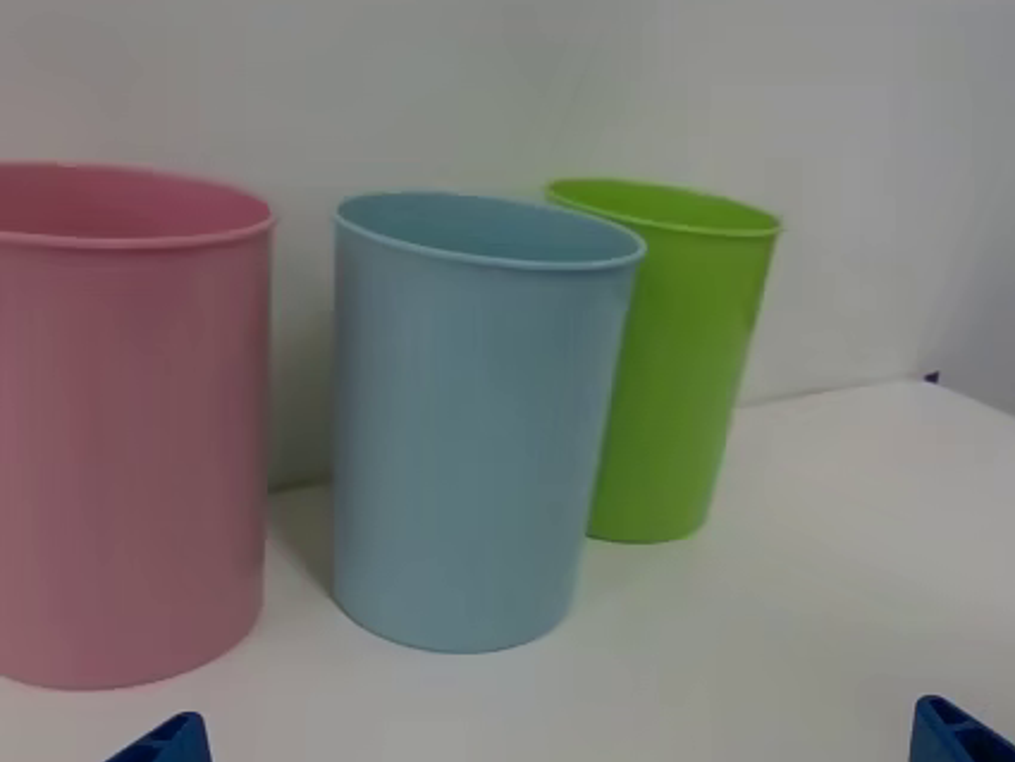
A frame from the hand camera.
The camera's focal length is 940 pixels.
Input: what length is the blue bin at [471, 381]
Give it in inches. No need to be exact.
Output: 11in
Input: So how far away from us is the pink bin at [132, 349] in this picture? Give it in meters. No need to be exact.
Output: 0.39m
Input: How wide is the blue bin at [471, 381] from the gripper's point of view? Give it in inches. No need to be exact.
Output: 6in
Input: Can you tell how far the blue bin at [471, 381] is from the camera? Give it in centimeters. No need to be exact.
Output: 45cm
